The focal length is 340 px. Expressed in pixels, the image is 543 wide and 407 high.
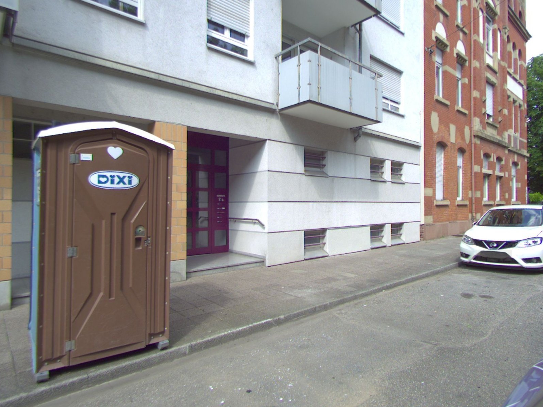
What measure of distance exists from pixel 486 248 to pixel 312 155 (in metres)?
4.58

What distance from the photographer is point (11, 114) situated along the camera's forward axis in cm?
484

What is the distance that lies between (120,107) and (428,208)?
37.8 feet

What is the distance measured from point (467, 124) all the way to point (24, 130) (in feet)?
55.2

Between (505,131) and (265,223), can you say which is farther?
(505,131)

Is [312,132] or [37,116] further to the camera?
[312,132]

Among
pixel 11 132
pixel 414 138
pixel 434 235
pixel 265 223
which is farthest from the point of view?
pixel 434 235

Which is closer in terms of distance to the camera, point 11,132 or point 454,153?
point 11,132

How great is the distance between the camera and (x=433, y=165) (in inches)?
524

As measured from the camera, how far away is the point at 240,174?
8.47 metres

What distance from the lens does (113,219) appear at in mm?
3155

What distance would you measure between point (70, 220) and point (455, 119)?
627 inches

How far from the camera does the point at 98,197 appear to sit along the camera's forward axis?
3076mm

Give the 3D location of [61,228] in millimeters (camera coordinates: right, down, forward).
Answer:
(-1805, 202, 2906)

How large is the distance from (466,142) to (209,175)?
12906 millimetres

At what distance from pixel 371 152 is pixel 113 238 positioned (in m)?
8.81

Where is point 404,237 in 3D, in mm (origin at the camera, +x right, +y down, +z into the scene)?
(4713, 1171, 11897)

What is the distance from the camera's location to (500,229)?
25.8 feet

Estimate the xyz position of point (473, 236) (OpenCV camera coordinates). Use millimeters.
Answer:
(4852, 758, 8055)

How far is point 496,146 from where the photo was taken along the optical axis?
1783 cm

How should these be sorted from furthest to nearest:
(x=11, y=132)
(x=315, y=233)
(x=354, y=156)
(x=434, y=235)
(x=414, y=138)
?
(x=434, y=235)
(x=414, y=138)
(x=354, y=156)
(x=315, y=233)
(x=11, y=132)

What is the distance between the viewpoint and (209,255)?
8.25m

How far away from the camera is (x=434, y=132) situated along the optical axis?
13.2 metres
